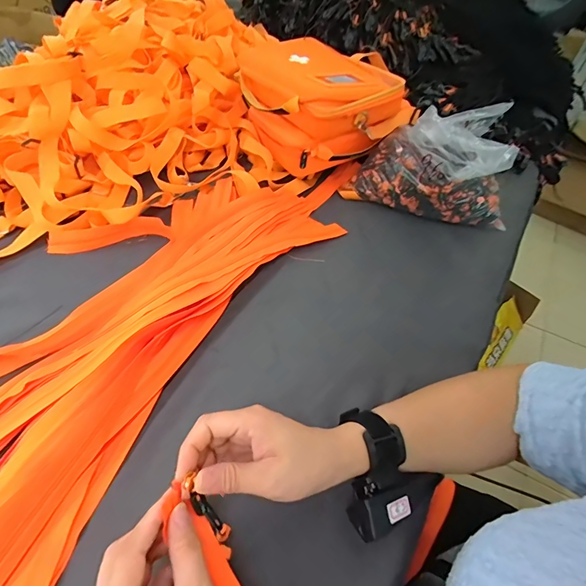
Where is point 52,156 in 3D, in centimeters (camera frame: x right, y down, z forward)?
(-36.2, -20.5, 55.6)

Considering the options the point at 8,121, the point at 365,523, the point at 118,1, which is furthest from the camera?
the point at 118,1

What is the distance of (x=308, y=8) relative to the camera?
0.689 m

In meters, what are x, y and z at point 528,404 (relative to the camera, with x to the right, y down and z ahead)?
(0.223, 0.105, 0.349)

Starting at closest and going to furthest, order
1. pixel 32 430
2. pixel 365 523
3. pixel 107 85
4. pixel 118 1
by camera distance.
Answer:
pixel 365 523 < pixel 32 430 < pixel 107 85 < pixel 118 1

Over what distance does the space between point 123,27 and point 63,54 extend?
0.421 ft

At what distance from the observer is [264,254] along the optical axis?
21.05 inches

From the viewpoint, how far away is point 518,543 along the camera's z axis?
262 millimetres

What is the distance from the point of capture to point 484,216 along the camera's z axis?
2.001 feet

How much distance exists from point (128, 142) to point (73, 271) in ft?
0.759

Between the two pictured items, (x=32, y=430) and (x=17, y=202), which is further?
(x=17, y=202)

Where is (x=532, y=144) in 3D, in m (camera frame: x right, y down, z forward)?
(0.503, -0.311, 0.775)

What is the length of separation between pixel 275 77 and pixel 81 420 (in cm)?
53.4

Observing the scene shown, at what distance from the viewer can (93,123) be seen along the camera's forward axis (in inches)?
22.68

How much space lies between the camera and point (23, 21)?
1146mm

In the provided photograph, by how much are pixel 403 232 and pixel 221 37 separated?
1.693 feet

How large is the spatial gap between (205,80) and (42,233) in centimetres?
37.0

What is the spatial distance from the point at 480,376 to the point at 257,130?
1.771 feet

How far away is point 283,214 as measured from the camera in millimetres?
588

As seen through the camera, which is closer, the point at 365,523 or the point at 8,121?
the point at 365,523

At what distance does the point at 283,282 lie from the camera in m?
0.532

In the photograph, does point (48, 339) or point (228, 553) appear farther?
point (48, 339)

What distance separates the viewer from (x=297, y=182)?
2.084ft
